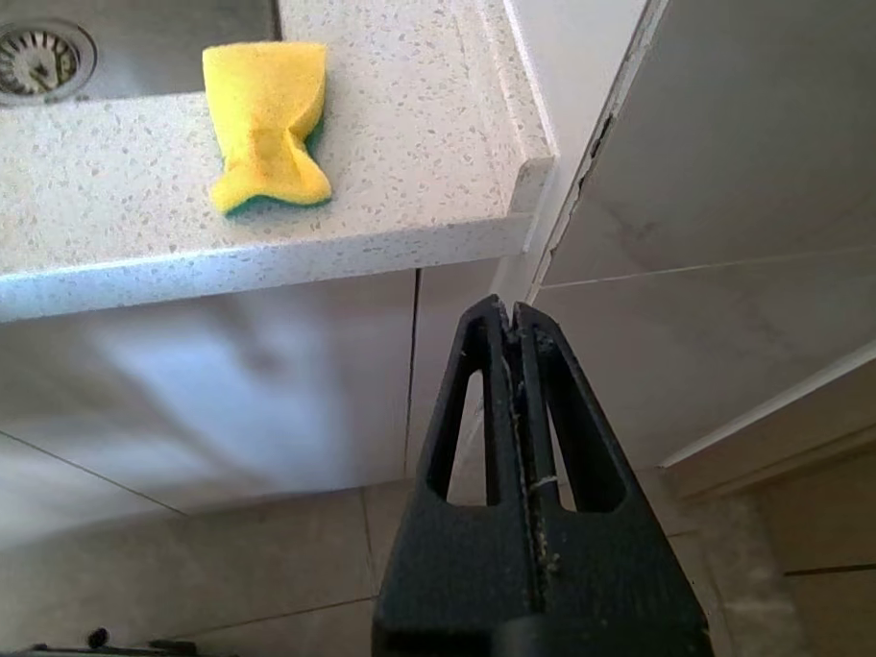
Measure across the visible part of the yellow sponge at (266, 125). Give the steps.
Actual size ≈ 4.7 cm
Edges: (215, 129), (317, 122)
Size in the image = √((317 - 215)² + (129 - 122)²) = 102 px
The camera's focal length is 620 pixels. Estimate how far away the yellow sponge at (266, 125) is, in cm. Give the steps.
Depth = focal length · actual size / size in the image = 620 · 4.7 / 102 = 28.6 cm
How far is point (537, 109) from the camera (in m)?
0.294
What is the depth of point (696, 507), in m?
1.110
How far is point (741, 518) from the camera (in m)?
1.098
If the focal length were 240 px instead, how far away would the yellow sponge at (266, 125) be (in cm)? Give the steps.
Depth = focal length · actual size / size in the image = 240 · 4.7 / 102 = 11.1 cm
